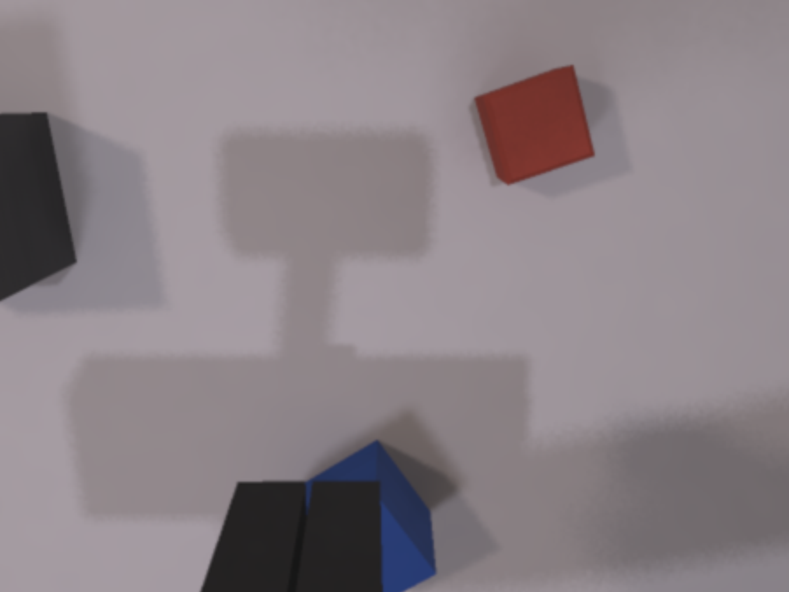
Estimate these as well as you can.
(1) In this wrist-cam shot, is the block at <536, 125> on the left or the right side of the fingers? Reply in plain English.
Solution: Right, judging by the image.
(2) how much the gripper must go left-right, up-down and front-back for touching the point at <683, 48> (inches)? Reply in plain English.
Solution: Roughly 4.0 inches right, 3.1 inches up and 5.0 inches forward.
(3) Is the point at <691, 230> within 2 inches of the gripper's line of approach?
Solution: No.
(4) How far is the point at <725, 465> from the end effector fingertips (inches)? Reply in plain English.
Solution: Distance is 7.6 inches.
